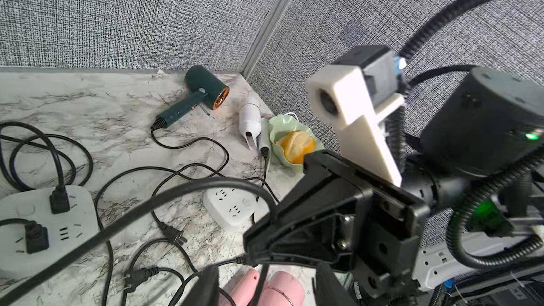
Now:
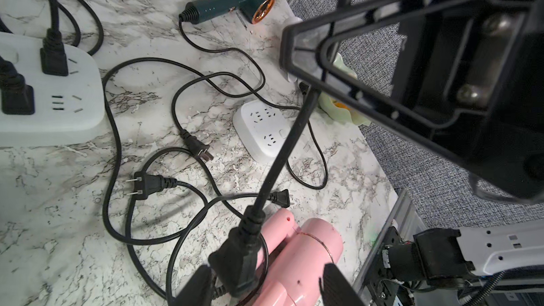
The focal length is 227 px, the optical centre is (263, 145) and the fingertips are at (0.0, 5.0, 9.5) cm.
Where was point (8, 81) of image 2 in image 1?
[32, 233]
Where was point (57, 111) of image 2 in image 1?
[64, 240]
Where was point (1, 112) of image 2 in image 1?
[26, 253]
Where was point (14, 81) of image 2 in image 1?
[36, 232]
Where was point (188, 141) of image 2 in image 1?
[166, 232]
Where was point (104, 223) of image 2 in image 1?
out of view
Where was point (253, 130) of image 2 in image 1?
[219, 207]
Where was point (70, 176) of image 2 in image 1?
[76, 286]
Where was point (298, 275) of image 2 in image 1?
out of view
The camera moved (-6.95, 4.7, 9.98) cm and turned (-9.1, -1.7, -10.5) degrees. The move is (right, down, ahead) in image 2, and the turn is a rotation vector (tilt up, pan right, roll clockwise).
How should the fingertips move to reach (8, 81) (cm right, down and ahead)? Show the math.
Match in image 1: (32, 233)
Lens distortion: small, but non-square pixels can throw off triangulation
Depth by eye ≈ 16.7 cm
Right of the camera ≈ -18.9 cm
Down from the camera ≈ -4.5 cm
From the fingertips = (right, down, depth) - fingertips = (-18.9, -4.5, 16.7) - (0.0, 5.0, 9.5) = (-18.9, -9.5, 7.2) cm
Between the fingers? no
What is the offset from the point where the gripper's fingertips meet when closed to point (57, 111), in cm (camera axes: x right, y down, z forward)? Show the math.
Match in image 1: (64, 240)
Lens distortion: small, but non-square pixels can throw off triangulation
Depth by eye ≈ 20.2 cm
Right of the camera = (x - centre x) · depth / focal length = (57 - 263) · 20.2 / 227 = -18.3 cm
Down from the camera = (y - centre y) · depth / focal length = (111 - 145) · 20.2 / 227 = -3.0 cm
From the fingertips = (right, down, depth) - fingertips = (-18.3, -3.0, 20.2) - (0.0, 5.0, 9.5) = (-18.3, -8.0, 10.7) cm
Between the fingers? no
